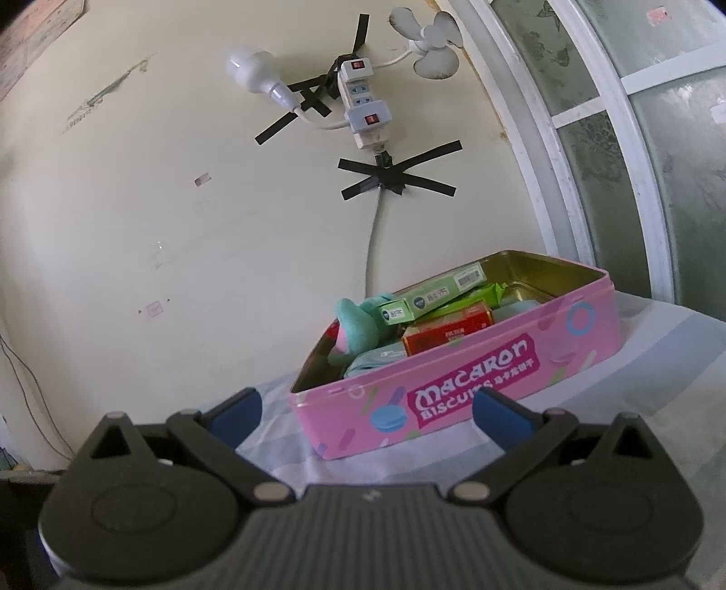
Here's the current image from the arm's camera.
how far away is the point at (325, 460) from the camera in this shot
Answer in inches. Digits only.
10.9
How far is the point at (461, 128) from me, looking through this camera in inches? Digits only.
20.9
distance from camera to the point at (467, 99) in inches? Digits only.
20.4
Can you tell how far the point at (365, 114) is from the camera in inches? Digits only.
17.9
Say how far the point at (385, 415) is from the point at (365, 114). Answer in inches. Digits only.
16.9
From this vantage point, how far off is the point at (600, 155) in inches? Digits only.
15.4
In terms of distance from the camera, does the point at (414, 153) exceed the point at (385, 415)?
Yep.
